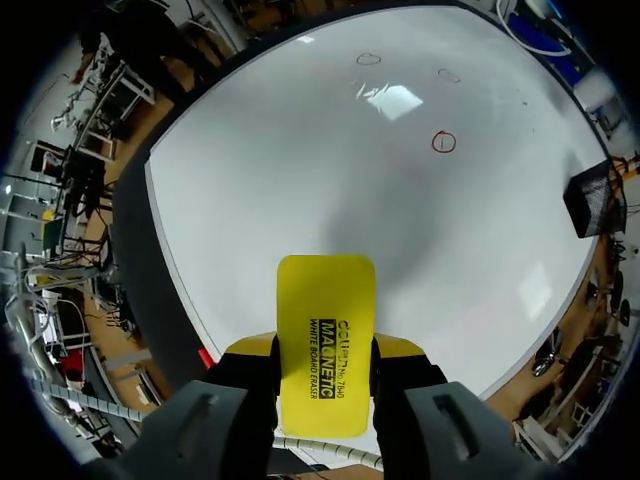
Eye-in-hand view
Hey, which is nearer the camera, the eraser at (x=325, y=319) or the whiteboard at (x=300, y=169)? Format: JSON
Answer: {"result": "eraser"}
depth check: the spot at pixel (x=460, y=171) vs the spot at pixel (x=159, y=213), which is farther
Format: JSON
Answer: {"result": "spot at pixel (x=159, y=213)"}
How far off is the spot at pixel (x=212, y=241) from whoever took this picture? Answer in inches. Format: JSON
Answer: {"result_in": 8.3}
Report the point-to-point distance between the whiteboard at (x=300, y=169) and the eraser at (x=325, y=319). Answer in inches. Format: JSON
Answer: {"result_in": 6.0}
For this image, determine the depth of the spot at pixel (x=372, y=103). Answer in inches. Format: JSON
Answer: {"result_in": 7.5}
